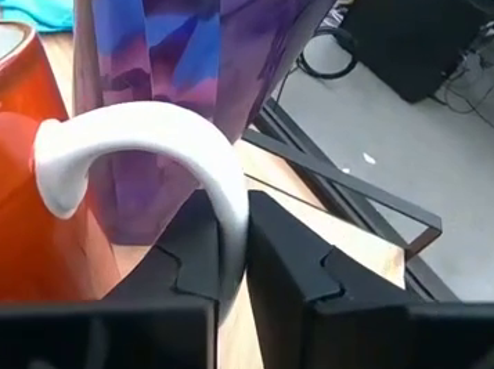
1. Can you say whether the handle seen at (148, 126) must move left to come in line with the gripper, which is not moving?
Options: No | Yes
No
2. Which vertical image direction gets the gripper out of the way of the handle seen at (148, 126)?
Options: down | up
down
